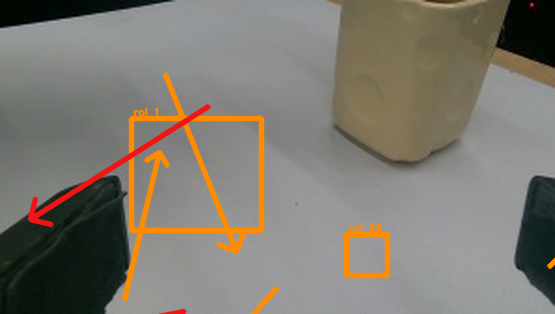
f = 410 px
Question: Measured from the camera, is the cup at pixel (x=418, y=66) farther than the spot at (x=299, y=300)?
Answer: yes

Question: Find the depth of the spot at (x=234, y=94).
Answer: ~35.8 cm

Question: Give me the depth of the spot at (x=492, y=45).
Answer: ~25.2 cm

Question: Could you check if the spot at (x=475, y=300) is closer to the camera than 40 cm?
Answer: yes

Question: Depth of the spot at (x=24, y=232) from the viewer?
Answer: ~6.7 cm

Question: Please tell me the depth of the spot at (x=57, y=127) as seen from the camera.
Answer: ~31.4 cm

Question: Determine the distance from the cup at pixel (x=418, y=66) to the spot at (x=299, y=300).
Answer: ~14.3 cm

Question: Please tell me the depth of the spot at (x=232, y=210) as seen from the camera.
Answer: ~24.4 cm

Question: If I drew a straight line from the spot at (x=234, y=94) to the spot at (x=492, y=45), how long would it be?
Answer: ~20.3 cm

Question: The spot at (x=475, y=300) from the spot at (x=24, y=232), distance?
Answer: ~19.6 cm

